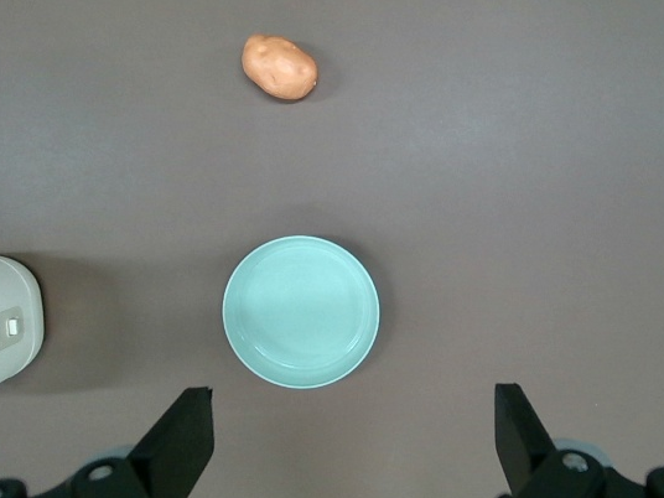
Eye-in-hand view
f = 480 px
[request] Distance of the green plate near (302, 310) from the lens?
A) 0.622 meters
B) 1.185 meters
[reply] A)
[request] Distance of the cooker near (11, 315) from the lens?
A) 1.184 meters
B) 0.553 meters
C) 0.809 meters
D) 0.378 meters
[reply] B)
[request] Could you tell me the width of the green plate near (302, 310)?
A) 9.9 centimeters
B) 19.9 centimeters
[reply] B)
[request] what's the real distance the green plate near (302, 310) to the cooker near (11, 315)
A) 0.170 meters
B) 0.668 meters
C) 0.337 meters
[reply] C)
